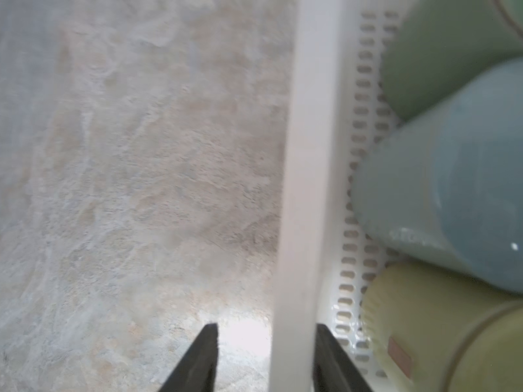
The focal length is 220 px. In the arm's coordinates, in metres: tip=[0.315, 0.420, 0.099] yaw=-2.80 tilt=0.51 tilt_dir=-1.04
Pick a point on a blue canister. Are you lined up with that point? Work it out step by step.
Blue canister: at (481, 166)
Going straight down, the gripper lands at: (265, 331)
Error right in the image ≈ 0.078 m
Error up in the image ≈ 0.064 m
Image right, in the arm's axes = (cos(yaw), sin(yaw)) = (cos(-2.80), sin(-2.80)) = (-0.942, -0.335)
Image up, in the arm's axes = (-sin(yaw), cos(yaw)) = (0.335, -0.942)
Move = error right * image right + error up * image up = 0.078 * (-0.942, -0.335) + 0.064 * (0.335, -0.942) = (-0.052, -0.086) m
New position = tip + move = (0.315, 0.420) + (-0.052, -0.086) = (0.263, 0.334) m
Length of the move = sqrt((-0.052)^2 + (-0.086)^2) = 0.100 m
Lined up (within 0.02 m)? 0.100 >= 0.02, so no
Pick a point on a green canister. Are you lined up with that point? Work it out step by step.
Green canister: at (455, 37)
Going straight down, the gripper lands at: (265, 331)
Error right in the image ≈ 0.079 m
Error up in the image ≈ 0.117 m
Image right, in the arm's axes = (cos(yaw), sin(yaw)) = (cos(-2.80), sin(-2.80)) = (-0.942, -0.335)
Image up, in the arm's axes = (-sin(yaw), cos(yaw)) = (0.335, -0.942)
Move = error right * image right + error up * image up = 0.079 * (-0.942, -0.335) + 0.117 * (0.335, -0.942) = (-0.035, -0.137) m
New position = tip + move = (0.315, 0.420) + (-0.035, -0.137) = (0.280, 0.283) m
Length of the move = sqrt((-0.035)^2 + (-0.137)^2) = 0.141 m
Lined up (within 0.02 m)? 0.141 >= 0.02, so no
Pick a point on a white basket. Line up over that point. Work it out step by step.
White basket: at (326, 279)
Going straight down, the gripper lands at: (265, 331)
Error right in the image ≈ 0.034 m
Error up in the image ≈ 0.007 m
Image right, in the arm's axes = (cos(yaw), sin(yaw)) = (cos(-2.80), sin(-2.80)) = (-0.942, -0.335)
Image up, in the arm's axes = (-sin(yaw), cos(yaw)) = (0.335, -0.942)
Move = error right * image right + error up * image up = 0.034 * (-0.942, -0.335) + 0.007 * (0.335, -0.942) = (-0.030, -0.018) m
New position = tip + move = (0.315, 0.420) + (-0.030, -0.018) = (0.285, 0.402) m
Length of the move = sqrt((-0.030)^2 + (-0.018)^2) = 0.035 m
Lined up to begin with (within 0.02 m)? 0.035 >= 0.02, so no
